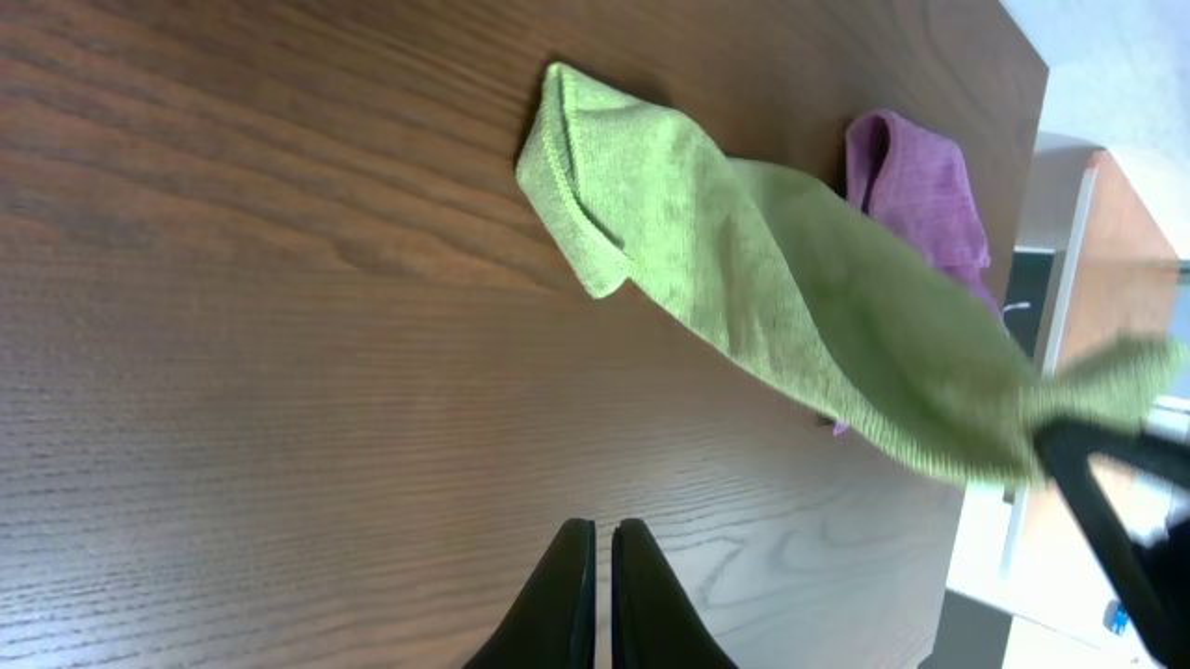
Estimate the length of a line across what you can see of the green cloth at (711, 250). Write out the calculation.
Physical size ~ 23.0 cm
Endpoints: (520, 160), (1060, 414)
Apparent size = sqrt((1060 - 520)**2 + (414 - 160)**2) = 597 px
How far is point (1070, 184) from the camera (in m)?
1.001
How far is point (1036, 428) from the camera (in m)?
0.194
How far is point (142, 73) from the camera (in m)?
0.188
